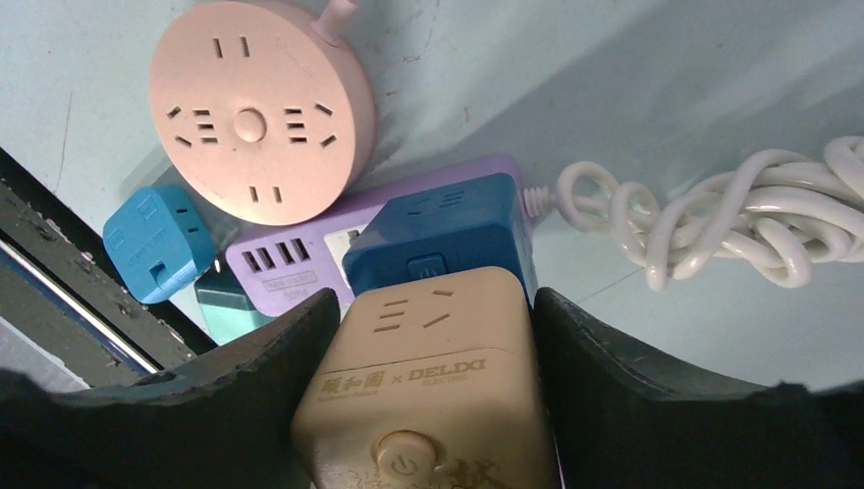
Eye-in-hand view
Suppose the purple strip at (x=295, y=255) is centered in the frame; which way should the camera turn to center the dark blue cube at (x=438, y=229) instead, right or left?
right
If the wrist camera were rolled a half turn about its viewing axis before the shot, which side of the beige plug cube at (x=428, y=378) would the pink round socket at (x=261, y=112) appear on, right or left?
right
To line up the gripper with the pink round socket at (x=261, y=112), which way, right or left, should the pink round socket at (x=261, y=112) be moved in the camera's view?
right
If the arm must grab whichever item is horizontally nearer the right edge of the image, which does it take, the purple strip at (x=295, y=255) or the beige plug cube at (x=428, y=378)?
the beige plug cube
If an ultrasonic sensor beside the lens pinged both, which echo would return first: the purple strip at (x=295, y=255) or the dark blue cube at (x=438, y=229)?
the dark blue cube
